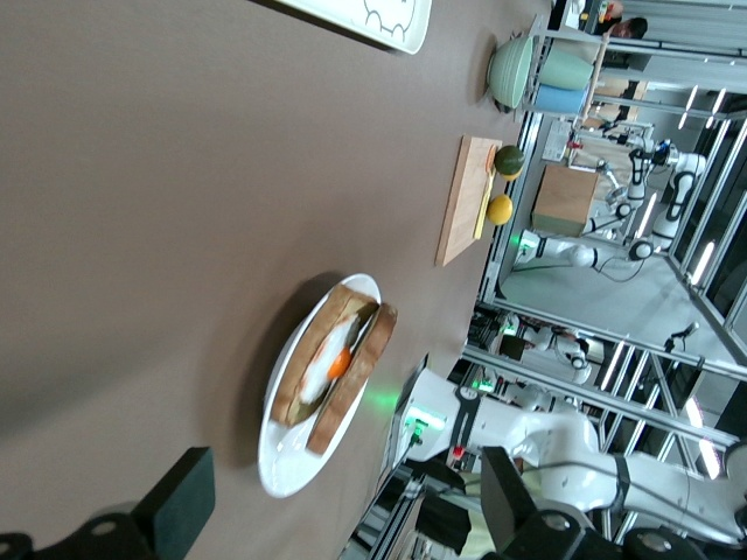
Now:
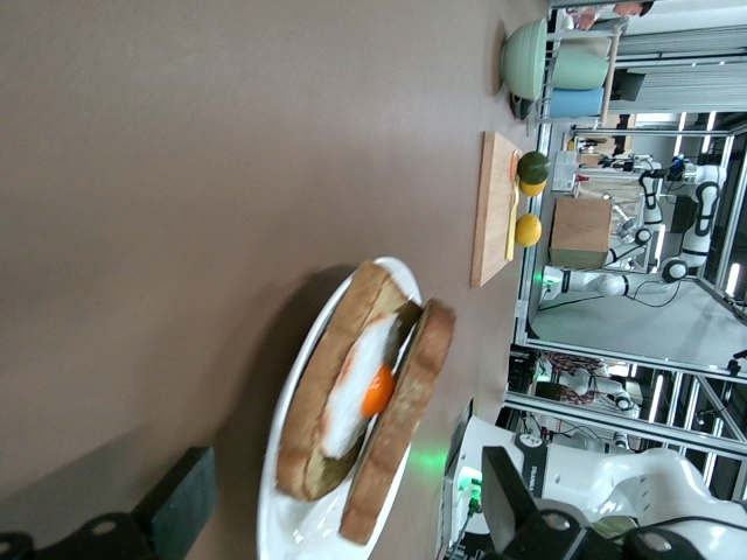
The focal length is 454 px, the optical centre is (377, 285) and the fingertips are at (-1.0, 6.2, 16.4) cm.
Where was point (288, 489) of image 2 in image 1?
[277, 419]
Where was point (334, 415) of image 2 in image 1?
[309, 378]
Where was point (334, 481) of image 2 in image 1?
[305, 416]
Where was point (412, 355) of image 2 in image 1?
[364, 343]
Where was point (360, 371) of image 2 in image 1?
[328, 353]
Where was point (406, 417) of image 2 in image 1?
[354, 384]
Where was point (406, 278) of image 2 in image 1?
[370, 284]
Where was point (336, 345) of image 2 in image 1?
[314, 337]
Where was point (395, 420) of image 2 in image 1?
[347, 385]
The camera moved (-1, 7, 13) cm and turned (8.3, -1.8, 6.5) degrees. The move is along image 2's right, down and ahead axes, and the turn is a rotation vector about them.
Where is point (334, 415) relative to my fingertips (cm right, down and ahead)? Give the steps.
Same point in image 1: (309, 378)
Lens distortion: small
Corrected for the turn = (309, 378) rotated by (-8.3, 1.8, -6.5) degrees = (336, 455)
Disparity in y = 455 − 415 = 40 px
Pixels from centre = 455 − 285 = 170 px
Depth = (focal length × move down − pixels from centre × move ahead) / disparity = (454 × 7 − 170 × 13) / 40 = (3178 − 2210) / 40 = 968 / 40 = 24.2 cm
Right of the camera = (x − centre x) × depth / focal length = (334 − 377) × 24.2 / 454 = -2.3 cm
Down from the camera = (y − centre y) × depth / focal length = (415 − 285) × 24.2 / 454 = 6.9 cm
From the fingertips = (right, down, depth) − fingertips = (-2.3, 6.9, 24.2) − (-1.0, 6.2, 16.4) = (-1.3, 0.7, 7.8) cm
Between the fingers? no
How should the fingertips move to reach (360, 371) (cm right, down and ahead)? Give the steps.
Same point in image 1: (328, 353)
Lens distortion: small
Corrected for the turn = (328, 353) rotated by (-8.3, 1.8, -6.5) degrees = (353, 426)
Disparity in y = 426 − 371 = 55 px
Pixels from centre = 426 − 285 = 141 px
Depth = (focal length × move down − pixels from centre × move ahead) / disparity = (454 × 7 − 141 × 13) / 55 = (3178 − 1833) / 55 = 1345 / 55 = 24.5 cm
Right of the camera = (x − centre x) × depth / focal length = (360 − 377) × 24.5 / 454 = -0.9 cm
Down from the camera = (y − centre y) × depth / focal length = (371 − 285) × 24.5 / 454 = 4.6 cm
From the fingertips = (right, down, depth) − fingertips = (-0.9, 4.6, 24.5) − (-1.0, 6.2, 16.4) = (0.1, -1.6, 8.1) cm
Between the fingers? no
